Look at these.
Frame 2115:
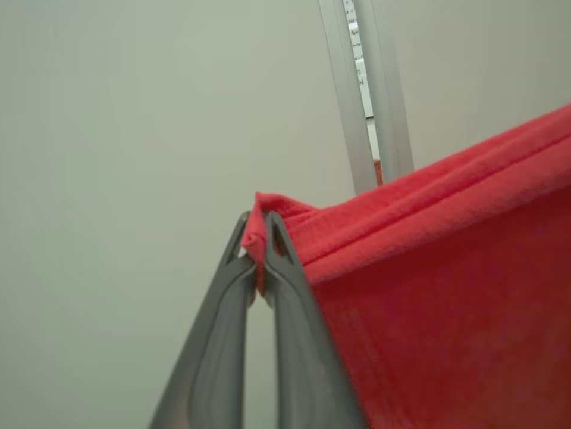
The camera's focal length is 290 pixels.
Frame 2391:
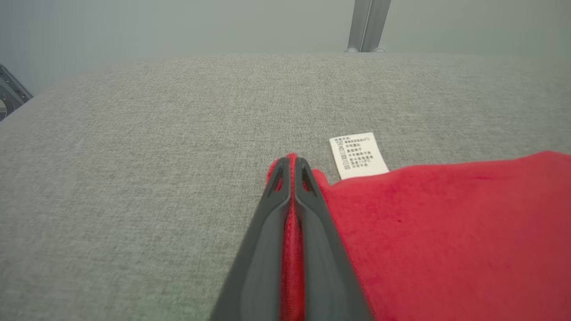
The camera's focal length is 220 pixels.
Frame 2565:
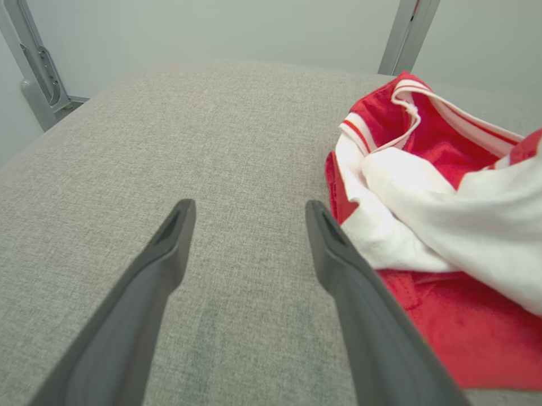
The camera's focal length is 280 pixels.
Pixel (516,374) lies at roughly 5 inches from the camera.
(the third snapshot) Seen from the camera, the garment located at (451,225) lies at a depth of 5 inches.
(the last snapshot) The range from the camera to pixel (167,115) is 10 inches.
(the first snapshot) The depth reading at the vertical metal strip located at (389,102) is 15 inches.
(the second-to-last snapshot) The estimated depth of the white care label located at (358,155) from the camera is 5 inches.
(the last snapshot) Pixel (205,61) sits 15 inches from the camera.
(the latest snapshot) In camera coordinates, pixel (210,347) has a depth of 5 inches.
